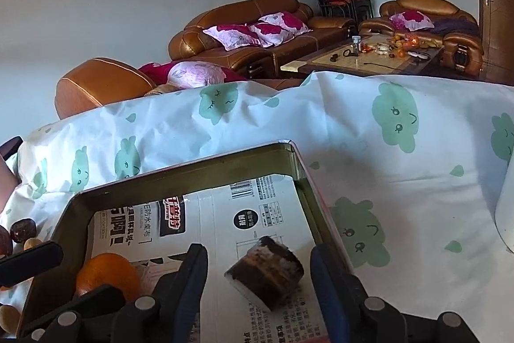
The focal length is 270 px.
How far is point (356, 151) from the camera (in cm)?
22.3
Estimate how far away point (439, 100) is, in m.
0.202
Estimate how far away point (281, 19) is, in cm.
259.3
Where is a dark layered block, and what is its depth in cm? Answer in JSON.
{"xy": [265, 272], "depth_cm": 14.0}
